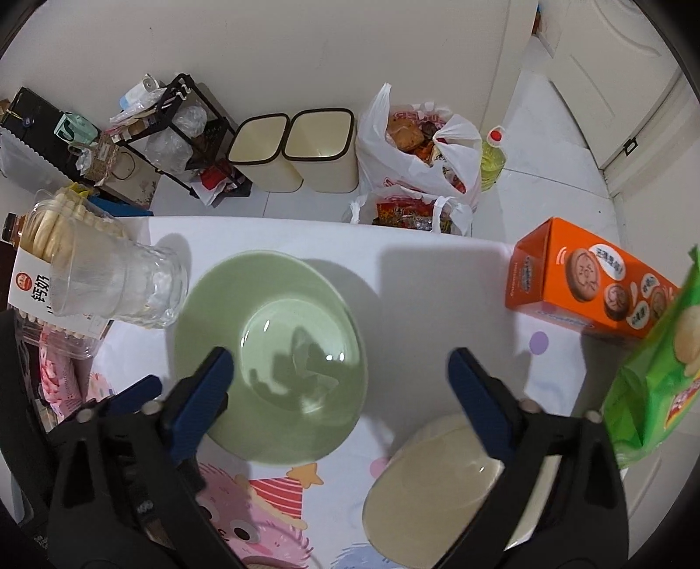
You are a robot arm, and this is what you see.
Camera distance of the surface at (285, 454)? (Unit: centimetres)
Depth: 11.7cm.
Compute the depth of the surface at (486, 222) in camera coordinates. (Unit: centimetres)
Looks like 82.7cm.
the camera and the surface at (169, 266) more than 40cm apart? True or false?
False.
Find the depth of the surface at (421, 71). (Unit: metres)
The surface at (421, 71) sits about 0.527m away.
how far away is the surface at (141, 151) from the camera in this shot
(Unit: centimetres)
Its depth is about 70.4cm.
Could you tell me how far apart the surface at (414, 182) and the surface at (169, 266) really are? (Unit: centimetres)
I get 57.3cm.
